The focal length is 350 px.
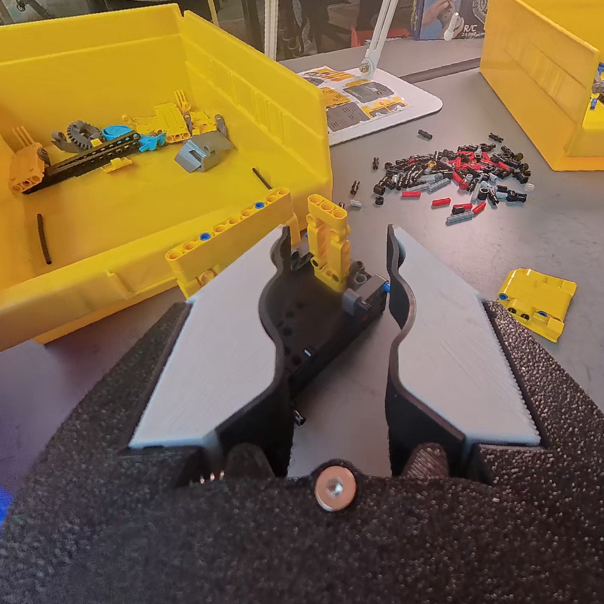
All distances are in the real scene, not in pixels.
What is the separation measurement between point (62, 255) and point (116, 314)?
77 mm

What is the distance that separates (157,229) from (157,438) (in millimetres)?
247

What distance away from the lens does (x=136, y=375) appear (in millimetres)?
81

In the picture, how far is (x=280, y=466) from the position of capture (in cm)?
17.3

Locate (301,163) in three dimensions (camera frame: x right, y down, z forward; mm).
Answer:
(1, -101, 243)

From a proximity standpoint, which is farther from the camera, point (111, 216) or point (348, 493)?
point (111, 216)

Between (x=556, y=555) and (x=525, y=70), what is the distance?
0.434 meters

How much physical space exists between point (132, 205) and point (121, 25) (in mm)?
193

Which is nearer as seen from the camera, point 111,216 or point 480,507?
point 480,507

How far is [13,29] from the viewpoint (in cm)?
31.3

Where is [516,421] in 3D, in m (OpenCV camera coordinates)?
(0.040, 0.022, 0.064)

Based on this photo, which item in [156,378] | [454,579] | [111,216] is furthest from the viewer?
[111,216]

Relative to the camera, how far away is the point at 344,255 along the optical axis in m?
0.179

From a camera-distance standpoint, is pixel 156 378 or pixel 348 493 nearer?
pixel 348 493

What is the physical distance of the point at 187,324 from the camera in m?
0.092

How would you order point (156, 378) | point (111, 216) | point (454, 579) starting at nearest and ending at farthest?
point (454, 579) < point (156, 378) < point (111, 216)

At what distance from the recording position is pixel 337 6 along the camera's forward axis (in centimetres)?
215.9

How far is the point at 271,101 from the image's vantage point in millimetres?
248

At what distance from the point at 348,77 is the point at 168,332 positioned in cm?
46.8

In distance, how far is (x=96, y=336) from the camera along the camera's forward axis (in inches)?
9.24

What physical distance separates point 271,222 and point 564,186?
0.893 feet

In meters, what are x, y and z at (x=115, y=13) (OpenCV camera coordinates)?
(-0.175, -0.277, 0.330)

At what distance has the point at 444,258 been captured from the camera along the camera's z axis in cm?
24.3
